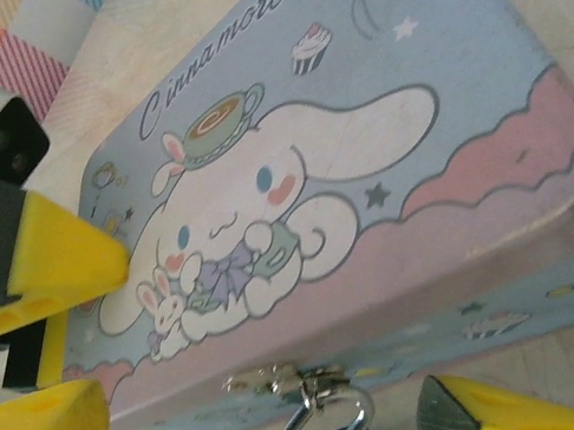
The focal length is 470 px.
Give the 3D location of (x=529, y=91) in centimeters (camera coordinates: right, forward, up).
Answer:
(4.1, 8.3, 2.1)

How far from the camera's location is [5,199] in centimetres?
14.0

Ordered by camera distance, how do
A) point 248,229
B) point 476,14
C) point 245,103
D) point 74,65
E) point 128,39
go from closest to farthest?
point 476,14, point 248,229, point 245,103, point 128,39, point 74,65

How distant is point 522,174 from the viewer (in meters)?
0.078

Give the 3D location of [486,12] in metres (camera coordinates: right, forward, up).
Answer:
(0.039, 0.094, 0.040)

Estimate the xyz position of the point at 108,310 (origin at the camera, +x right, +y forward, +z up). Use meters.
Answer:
(-0.062, 0.156, -0.033)

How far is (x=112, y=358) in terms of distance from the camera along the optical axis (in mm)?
144

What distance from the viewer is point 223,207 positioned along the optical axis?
0.132 metres

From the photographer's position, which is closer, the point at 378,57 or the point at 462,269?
the point at 462,269

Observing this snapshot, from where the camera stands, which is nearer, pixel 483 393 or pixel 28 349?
pixel 483 393

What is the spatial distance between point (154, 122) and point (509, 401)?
0.154 meters

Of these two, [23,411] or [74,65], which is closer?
[23,411]

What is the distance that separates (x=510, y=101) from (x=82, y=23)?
685 millimetres

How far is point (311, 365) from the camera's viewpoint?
0.376 feet

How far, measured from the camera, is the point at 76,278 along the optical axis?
5.55 inches

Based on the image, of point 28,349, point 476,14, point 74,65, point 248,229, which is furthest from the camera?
point 74,65

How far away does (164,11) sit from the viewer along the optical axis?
0.430m

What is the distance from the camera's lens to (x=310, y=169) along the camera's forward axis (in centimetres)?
11.3

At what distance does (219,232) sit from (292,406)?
0.241 feet

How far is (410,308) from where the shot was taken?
92 mm

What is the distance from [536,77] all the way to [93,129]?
1.428ft

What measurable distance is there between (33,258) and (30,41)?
1.938ft

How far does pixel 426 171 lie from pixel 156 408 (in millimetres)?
97
